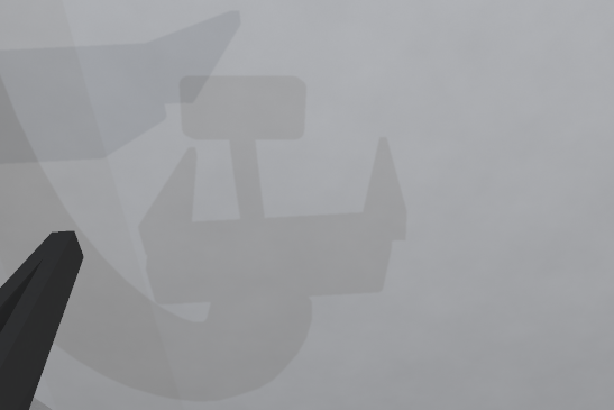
From fingertips to pixel (106, 161), what's the distance (centimetres)? Answer in JSON.
Answer:
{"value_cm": 33.5}
